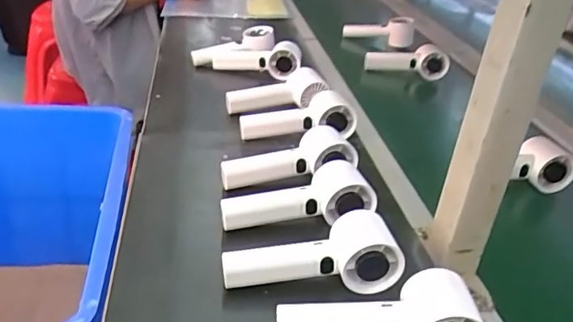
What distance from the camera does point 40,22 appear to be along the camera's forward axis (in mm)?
2334

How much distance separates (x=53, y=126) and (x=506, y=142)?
0.712 metres

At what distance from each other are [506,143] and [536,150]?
1.044 feet

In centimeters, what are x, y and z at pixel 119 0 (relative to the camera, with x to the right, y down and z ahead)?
(-44.7, -42.9, 139.7)

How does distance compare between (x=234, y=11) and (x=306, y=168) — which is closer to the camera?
(x=306, y=168)

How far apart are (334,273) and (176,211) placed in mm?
200

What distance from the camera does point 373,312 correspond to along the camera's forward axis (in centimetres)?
40.6

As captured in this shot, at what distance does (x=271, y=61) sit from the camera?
95.4cm

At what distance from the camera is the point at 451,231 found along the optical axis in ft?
1.558

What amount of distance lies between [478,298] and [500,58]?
0.715ft

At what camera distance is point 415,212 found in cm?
63.2

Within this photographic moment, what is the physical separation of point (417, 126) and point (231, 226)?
68.4 centimetres

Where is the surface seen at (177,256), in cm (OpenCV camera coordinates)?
(-10.6, 9.3, 51.1)

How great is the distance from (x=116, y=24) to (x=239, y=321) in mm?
1177

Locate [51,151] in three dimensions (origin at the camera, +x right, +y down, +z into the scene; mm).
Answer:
(-399, -16, 888)

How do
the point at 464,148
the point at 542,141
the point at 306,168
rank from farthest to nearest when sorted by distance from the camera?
the point at 542,141
the point at 306,168
the point at 464,148

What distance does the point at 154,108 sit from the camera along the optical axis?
87.4cm

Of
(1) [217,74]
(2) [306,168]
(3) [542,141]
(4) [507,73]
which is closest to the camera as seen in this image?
(4) [507,73]

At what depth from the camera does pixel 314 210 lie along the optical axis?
0.550 m

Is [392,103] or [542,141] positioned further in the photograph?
[392,103]

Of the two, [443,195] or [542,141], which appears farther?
[542,141]

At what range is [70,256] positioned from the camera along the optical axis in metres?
1.014

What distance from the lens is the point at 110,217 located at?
0.645 m
